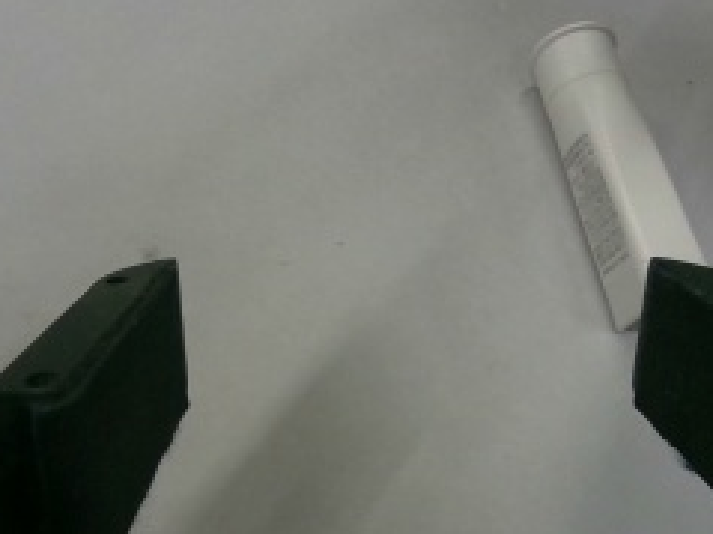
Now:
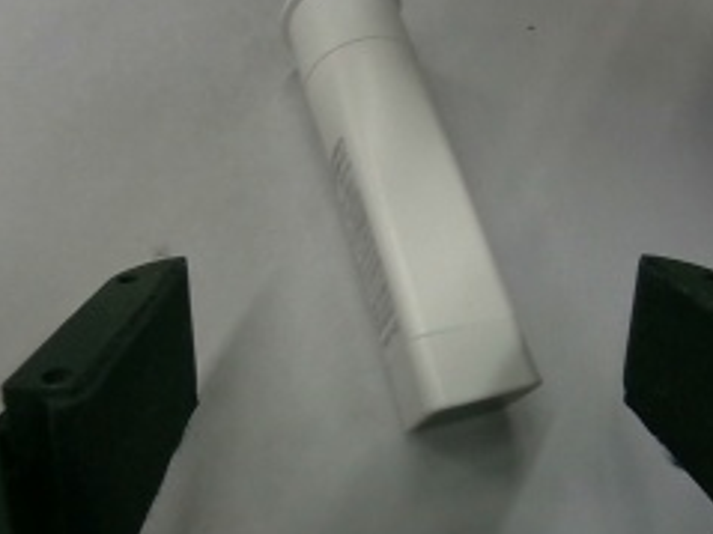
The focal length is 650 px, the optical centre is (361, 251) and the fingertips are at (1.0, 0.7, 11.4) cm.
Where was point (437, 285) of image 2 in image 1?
[656, 231]
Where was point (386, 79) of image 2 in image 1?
[613, 98]
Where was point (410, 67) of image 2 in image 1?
[627, 92]
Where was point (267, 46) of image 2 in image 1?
[504, 68]
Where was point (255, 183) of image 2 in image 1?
[503, 161]
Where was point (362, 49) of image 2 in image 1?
[596, 78]
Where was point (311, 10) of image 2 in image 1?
[558, 50]
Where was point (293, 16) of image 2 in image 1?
[542, 51]
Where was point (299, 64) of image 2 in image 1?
[541, 84]
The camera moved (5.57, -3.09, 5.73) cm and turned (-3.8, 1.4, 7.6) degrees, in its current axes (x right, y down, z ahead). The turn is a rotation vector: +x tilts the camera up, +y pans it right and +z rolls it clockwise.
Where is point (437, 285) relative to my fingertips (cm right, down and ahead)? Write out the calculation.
Same point in image 1: (656, 231)
Lens distortion: small
Corrected for the turn = (656, 231) rotated by (3.8, -1.4, -7.6) degrees = (631, 151)
Shift in x = 631 − 437 = 194 px
Pixels from centre = 631 − 361 = 270 px
Depth = (focal length × move right − pixels from centre × move ahead) / shift = (650 × 5.57 − 270 × 5.73) / 194 = (3620.5 − 1547.1) / 194 = 2073.4 / 194 = 10.7 cm
Right of the camera = (x − centre x) × depth / focal length = (437 − 361) × 10.7 / 650 = 1.3 cm
Down from the camera = (y − centre y) × depth / focal length = (285 − 251) × 10.7 / 650 = 0.6 cm
From the fingertips = (right, down, depth) − fingertips = (1.3, 0.6, 10.7) − (1.0, 0.7, 11.4) = (0.3, -0.1, -0.7) cm
Between the fingers? yes
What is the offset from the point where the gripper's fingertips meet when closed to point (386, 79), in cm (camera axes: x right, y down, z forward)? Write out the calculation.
Same point in image 1: (613, 98)
Lens distortion: small
Corrected for the turn = (613, 98) rotated by (3.8, -1.4, -7.6) degrees = (574, 22)
Shift in x = 574 − 386 = 188 px
Pixels from centre = 574 − 361 = 213 px
Depth = (focal length × move right − pixels from centre × move ahead) / shift = (650 × 5.57 − 213 × 5.73) / 188 = (3620.5 − 1220.49) / 188 = 2400.01 / 188 = 12.8 cm
Right of the camera = (x − centre x) × depth / focal length = (386 − 361) × 12.8 / 650 = 0.5 cm
Down from the camera = (y − centre y) × depth / focal length = (79 − 251) × 12.8 / 650 = -3.4 cm
From the fingertips = (right, down, depth) − fingertips = (0.5, -3.4, 12.8) − (1.0, 0.7, 11.4) = (-0.5, -4.1, 1.4) cm
Between the fingers? no
